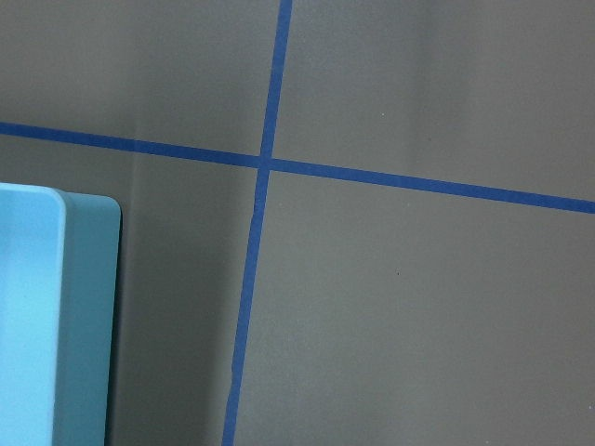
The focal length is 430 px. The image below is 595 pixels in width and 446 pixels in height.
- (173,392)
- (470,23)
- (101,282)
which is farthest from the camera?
(173,392)

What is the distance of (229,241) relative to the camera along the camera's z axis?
1.225ft

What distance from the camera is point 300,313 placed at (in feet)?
1.24

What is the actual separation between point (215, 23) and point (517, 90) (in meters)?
0.26

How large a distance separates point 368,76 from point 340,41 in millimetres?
38

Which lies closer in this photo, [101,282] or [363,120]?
[101,282]

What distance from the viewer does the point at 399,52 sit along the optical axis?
0.36 meters

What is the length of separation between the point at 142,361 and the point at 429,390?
257 mm

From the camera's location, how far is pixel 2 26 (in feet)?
1.19

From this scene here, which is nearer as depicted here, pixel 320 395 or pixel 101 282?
pixel 101 282

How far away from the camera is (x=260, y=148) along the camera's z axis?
367mm

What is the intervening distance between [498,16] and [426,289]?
0.784ft

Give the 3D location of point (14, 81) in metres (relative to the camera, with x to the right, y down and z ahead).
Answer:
(-0.242, -0.120, 0.365)

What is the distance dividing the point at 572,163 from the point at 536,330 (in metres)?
0.15

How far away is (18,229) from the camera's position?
37.0cm

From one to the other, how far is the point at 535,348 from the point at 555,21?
281mm

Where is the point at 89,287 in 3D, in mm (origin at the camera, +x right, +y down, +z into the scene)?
(-152, 48, 313)

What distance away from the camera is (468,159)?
367mm

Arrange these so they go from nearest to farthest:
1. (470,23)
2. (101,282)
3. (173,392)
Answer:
(101,282)
(470,23)
(173,392)

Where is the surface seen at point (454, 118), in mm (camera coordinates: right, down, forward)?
(133, -88, 364)

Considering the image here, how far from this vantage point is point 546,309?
0.38 m

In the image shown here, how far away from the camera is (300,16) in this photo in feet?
1.18
